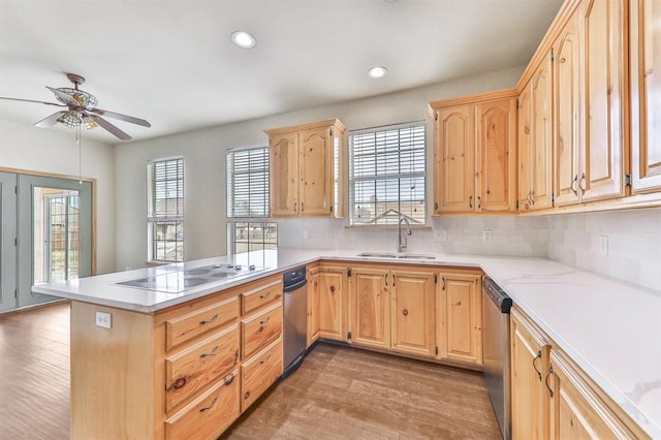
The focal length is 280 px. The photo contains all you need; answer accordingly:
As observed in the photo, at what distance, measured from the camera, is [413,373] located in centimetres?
241

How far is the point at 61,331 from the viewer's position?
342 cm

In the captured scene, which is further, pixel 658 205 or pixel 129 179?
pixel 129 179

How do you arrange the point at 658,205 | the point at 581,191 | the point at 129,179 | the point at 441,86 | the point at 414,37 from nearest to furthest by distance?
the point at 658,205
the point at 581,191
the point at 414,37
the point at 441,86
the point at 129,179

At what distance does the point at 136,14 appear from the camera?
2051 mm

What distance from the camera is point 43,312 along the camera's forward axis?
13.6ft

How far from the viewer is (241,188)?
4.24 metres

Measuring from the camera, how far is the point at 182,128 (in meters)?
4.47

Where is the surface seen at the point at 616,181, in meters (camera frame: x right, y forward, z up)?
(1.22, 1.18, 0.17)

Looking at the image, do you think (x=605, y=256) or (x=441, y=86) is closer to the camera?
(x=605, y=256)

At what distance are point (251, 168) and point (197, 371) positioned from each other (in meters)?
3.15

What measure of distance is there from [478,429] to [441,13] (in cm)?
288

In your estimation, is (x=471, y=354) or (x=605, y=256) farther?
(x=471, y=354)

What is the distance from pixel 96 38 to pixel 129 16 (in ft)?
1.68

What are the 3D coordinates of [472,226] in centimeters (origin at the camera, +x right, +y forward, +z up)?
(150, 291, -7)

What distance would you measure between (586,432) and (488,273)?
1.30 meters

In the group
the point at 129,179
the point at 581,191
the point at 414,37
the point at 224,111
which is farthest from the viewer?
the point at 129,179

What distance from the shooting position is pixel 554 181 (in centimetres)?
179

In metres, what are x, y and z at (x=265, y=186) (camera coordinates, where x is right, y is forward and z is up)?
(-0.95, 4.08, 0.50)

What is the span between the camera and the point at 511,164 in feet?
8.10

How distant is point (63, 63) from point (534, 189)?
4.35 meters

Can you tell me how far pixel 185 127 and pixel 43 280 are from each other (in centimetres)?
342

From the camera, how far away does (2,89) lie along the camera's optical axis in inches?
123
